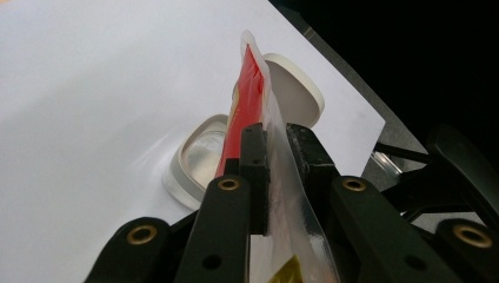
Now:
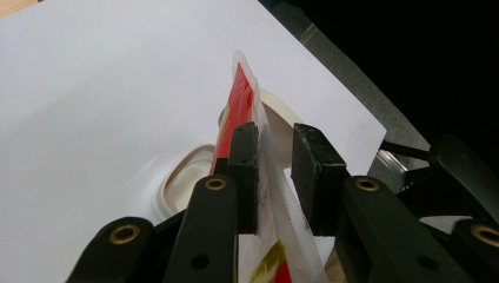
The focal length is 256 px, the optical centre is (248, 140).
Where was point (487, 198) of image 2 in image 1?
[483, 184]
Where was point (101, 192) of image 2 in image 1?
[112, 166]
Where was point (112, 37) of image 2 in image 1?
[124, 20]
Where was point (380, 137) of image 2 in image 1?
[379, 127]
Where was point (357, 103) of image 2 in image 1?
[357, 94]
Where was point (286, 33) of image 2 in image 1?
[289, 26]
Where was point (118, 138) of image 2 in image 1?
[129, 116]
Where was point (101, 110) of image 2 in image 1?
[113, 88]
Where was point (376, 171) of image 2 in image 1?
[371, 172]
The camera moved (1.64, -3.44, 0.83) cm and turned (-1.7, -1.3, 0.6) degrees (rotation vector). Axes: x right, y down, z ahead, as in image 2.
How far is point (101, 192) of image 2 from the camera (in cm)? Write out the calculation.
Same point in image 1: (112, 166)
Lens distortion: small
Without the rotation = (112, 166) rotated by (1.7, 1.3, -0.6) degrees = (120, 159)
Disparity in y = 159 - 192 = -33 px
Pixels from centre = 159 - 140 = 19 px
Depth = (focal length · move down - pixels from centre · move ahead) / disparity = (256 · (-3.44) - 19 · 0.83) / (-33) = (-880.64 - 15.77) / (-33) = -896.41 / (-33) = 27.2 cm
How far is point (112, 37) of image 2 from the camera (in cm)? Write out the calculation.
Same point in image 1: (124, 20)
Lens distortion: small
Without the rotation = (124, 20) rotated by (1.7, 1.3, -0.6) degrees = (128, 13)
Disparity in y = 13 - 37 = -24 px
Pixels from centre = 13 - 140 = -127 px
Depth = (focal length · move down - pixels from centre · move ahead) / disparity = (256 · (-3.44) - (-127) · 0.83) / (-24) = (-880.64 - (-105.41)) / (-24) = -775.23 / (-24) = 32.3 cm
